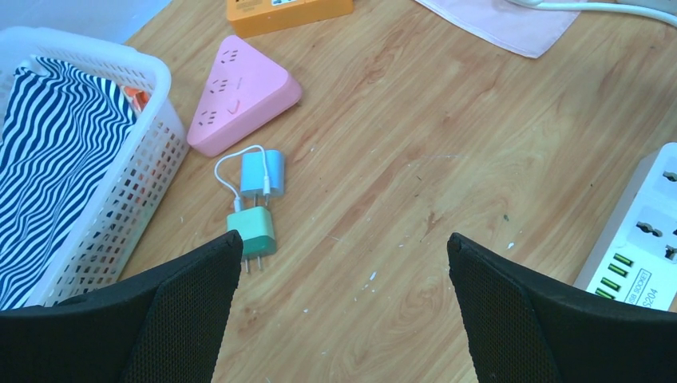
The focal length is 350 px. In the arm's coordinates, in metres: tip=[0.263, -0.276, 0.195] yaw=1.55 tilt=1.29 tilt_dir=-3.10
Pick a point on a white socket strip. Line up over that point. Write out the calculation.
White socket strip: pixel (628, 273)
Spot straight below the gripper: (386, 293)
Error right in the image: about 0.183 m
Error up in the image: about 0.009 m
Image right, in the arm's axes = (cos(yaw), sin(yaw)) = (cos(1.55), sin(1.55)) = (0.021, 1.000)
Image up, in the arm's axes = (-sin(yaw), cos(yaw)) = (-1.000, 0.021)
Move = error right * image right + error up * image up = 0.183 * (0.021, 1.000) + 0.009 * (-1.000, 0.021) = (-0.005, 0.183) m
Target = tip + move = (0.263, -0.276) + (-0.005, 0.183) = (0.258, -0.093) m
Distance to move = sqrt((-0.005)^2 + 0.183^2) = 0.183 m
Already lined up (within 0.02 m)? 0.183 >= 0.02, so no
